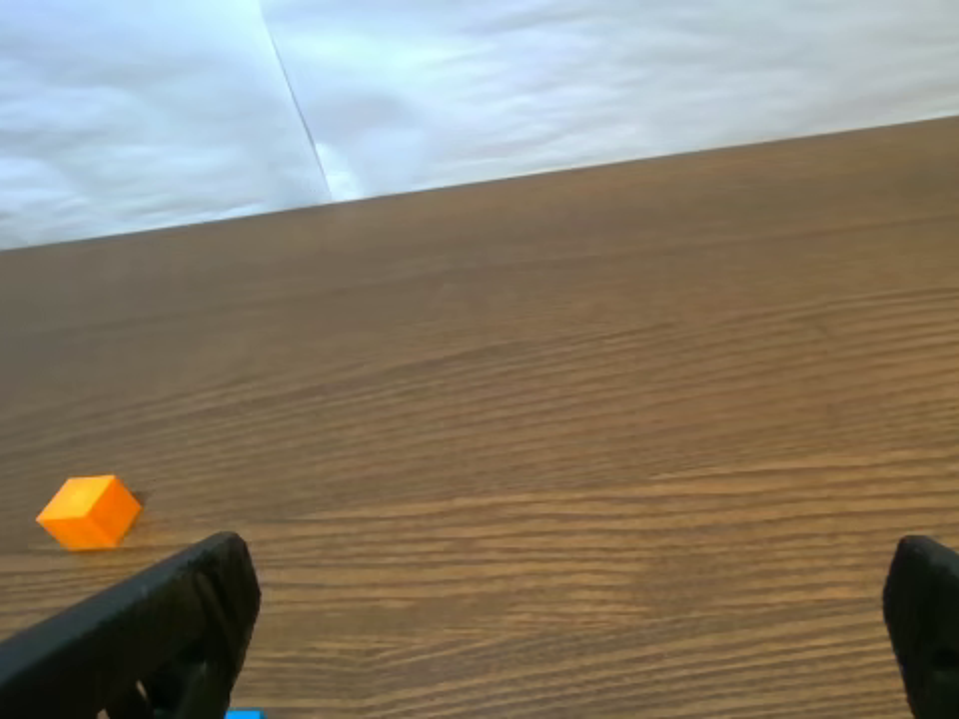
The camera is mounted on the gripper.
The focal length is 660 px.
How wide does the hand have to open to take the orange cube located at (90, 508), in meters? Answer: Approximately 0.041 meters.
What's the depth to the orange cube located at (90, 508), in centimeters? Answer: Approximately 31.7 centimeters.
